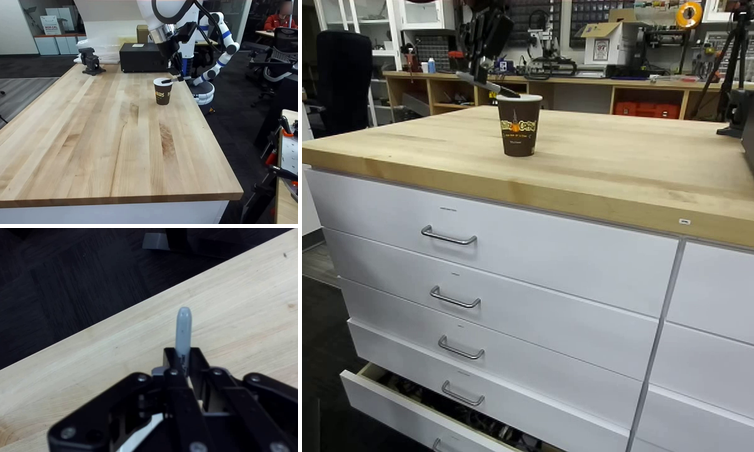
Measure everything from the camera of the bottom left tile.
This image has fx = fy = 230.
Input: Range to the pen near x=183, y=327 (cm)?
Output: The depth is 16.2 cm.
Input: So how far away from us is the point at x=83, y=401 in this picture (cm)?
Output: I'd say 32.2 cm.
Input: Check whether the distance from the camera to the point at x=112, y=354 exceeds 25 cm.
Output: Yes
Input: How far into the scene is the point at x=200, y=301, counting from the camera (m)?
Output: Looks like 0.302 m.
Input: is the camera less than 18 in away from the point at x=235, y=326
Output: Yes
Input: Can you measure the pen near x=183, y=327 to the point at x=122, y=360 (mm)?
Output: Around 169 mm.
